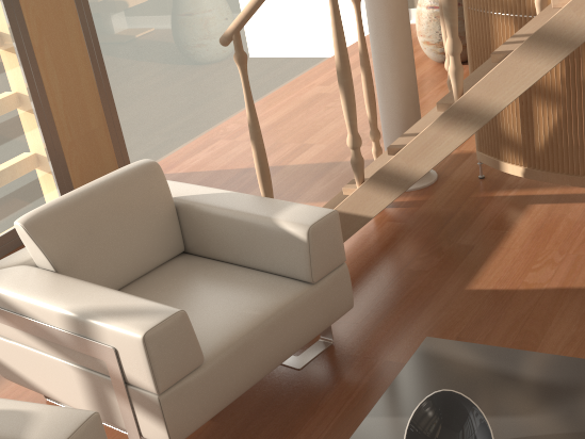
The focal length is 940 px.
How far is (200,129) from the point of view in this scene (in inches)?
240

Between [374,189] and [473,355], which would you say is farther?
[374,189]

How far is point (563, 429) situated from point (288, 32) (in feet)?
16.3

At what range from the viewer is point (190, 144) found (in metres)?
5.96

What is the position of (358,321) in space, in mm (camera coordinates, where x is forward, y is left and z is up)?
(3624, -255, -392)

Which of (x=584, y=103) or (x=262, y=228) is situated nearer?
(x=262, y=228)

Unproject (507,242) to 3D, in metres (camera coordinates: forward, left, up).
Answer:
(4.01, -0.93, -0.10)

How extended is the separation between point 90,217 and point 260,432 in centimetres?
92

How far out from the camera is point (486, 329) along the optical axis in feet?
11.2

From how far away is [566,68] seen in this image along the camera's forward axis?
3.98 metres

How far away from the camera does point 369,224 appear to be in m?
4.43

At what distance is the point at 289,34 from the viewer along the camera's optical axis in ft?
22.6

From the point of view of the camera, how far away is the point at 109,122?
537 centimetres

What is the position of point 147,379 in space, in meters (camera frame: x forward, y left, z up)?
(2.69, 0.41, -0.45)

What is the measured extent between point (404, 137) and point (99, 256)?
115cm

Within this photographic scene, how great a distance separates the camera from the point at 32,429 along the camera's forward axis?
2.28 metres

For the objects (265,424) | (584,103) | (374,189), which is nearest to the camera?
(265,424)

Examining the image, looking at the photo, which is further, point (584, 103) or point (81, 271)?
point (584, 103)

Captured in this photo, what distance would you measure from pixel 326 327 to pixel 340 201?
2.53 ft

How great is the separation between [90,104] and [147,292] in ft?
7.36

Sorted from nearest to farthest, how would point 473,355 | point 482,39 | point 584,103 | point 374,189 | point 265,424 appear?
point 473,355, point 265,424, point 374,189, point 584,103, point 482,39

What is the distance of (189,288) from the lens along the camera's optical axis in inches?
127

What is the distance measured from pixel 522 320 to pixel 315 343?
77 centimetres
